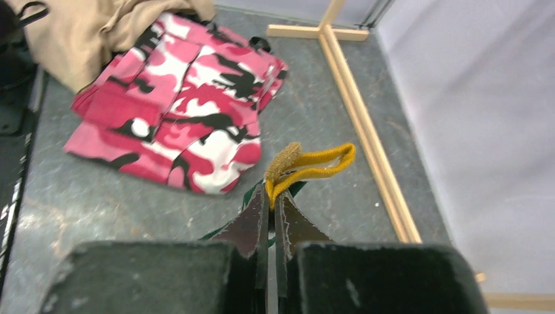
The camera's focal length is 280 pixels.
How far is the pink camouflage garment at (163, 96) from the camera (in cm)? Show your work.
Actual size ≈ 26.0 cm
Edge pixels: (99, 76), (259, 126)
Size in pixels = sqrt((259 - 99)^2 + (126 - 76)^2) = 168 px
Depth = focal length * actual size / size in pixels = 280 * 26.0 / 168 = 43.3 cm
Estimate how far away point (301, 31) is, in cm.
64.8
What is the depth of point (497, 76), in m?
0.51
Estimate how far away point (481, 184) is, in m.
0.53
